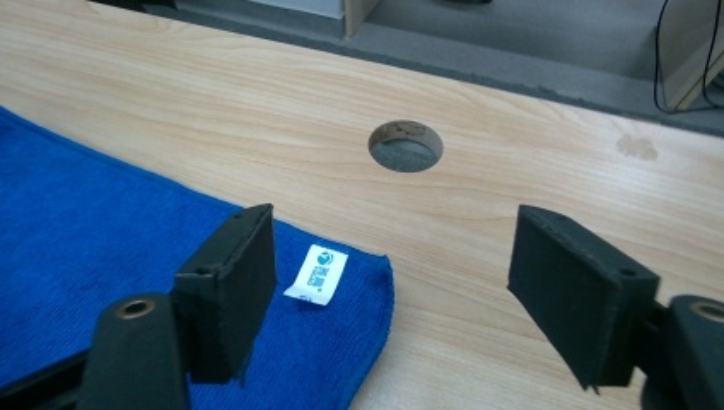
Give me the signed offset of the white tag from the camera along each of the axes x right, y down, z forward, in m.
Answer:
-0.024, 0.041, 0.183
